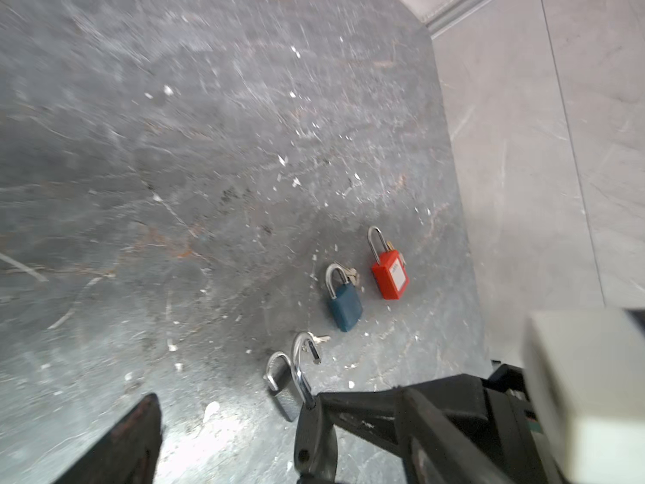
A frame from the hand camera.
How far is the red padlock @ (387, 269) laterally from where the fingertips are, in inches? 5 inches right or so.
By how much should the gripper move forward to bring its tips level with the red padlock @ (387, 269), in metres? Around 0.24 metres forward.
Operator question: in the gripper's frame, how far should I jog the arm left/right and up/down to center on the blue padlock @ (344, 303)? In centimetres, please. It's 7 centimetres right and 9 centimetres down in the gripper's frame.
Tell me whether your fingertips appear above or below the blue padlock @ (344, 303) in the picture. In the picture, the fingertips are below the blue padlock @ (344, 303).
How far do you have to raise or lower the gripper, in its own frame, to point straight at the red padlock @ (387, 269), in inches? The TCP, moving up or down in the end effector's frame to center on the red padlock @ (387, 269), needs to go 4 inches down.
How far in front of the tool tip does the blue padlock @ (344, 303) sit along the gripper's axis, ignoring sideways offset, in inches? 7 inches along the approach axis.
